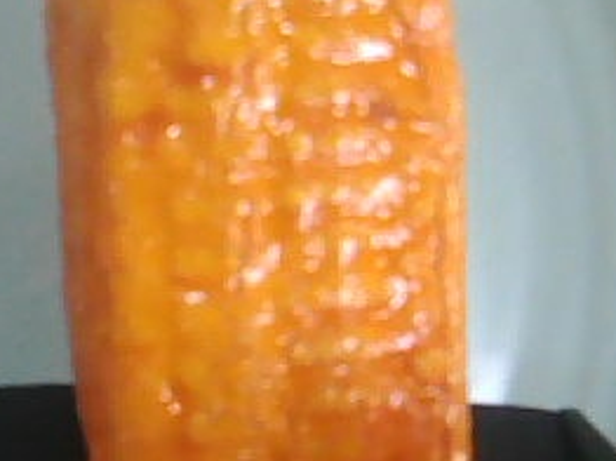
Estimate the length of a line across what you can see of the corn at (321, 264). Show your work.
Actual size ~ 3.1 cm
Edge pixels: (67, 278), (467, 257)
Apparent size = sqrt((467 - 67)**2 + (278 - 257)**2) = 401 px
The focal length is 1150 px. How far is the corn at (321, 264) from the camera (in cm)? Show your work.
Depth = focal length * actual size / apparent size = 1150 * 3.1 / 401 = 8.9 cm
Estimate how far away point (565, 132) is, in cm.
15.9
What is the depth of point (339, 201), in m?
0.084
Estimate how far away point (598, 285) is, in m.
0.159
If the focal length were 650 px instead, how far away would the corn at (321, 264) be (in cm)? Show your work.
Depth = focal length * actual size / apparent size = 650 * 3.1 / 401 = 5.0 cm
